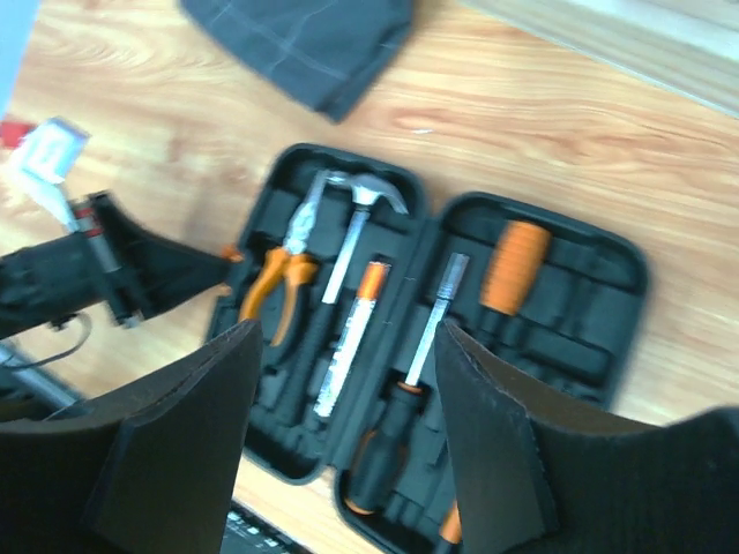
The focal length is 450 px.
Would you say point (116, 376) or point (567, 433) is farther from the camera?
point (116, 376)

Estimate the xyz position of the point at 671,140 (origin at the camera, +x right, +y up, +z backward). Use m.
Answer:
(0.204, 0.089, -0.296)

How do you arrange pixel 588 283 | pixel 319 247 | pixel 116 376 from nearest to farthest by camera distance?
pixel 588 283, pixel 319 247, pixel 116 376

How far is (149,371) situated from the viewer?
0.448m

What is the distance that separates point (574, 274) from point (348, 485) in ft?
0.716

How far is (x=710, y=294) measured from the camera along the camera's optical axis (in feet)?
0.917

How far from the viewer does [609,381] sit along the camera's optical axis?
27.3cm

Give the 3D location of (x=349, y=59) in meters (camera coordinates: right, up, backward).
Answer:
(-0.014, 0.180, -0.374)

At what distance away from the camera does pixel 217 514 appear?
0.109 meters

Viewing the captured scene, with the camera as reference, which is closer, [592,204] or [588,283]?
[588,283]

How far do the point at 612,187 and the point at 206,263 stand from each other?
1.044ft

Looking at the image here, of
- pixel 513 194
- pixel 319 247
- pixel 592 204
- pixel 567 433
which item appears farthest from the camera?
pixel 319 247

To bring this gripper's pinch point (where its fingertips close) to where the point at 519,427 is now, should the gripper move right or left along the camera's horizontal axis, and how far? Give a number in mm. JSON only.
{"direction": "right", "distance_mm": 31}

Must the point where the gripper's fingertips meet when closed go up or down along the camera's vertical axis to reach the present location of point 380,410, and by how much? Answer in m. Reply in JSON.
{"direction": "down", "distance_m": 0.080}

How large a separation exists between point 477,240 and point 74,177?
0.477 metres

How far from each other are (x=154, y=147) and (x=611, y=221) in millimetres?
442

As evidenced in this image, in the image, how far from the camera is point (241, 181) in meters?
0.428

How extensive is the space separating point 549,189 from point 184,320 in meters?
0.346

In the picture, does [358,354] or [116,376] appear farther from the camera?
[116,376]

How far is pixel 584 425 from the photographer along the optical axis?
66 millimetres

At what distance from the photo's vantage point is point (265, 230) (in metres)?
0.380

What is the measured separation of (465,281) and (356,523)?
0.191 metres

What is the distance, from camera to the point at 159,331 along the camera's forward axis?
44.8 cm

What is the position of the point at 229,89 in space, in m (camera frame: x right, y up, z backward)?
(-0.137, 0.185, -0.447)

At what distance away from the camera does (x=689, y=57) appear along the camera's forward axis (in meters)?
0.263

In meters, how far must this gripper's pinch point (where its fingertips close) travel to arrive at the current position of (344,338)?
0.196

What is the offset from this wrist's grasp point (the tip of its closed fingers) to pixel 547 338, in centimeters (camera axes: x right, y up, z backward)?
(12.5, -2.3, -14.3)
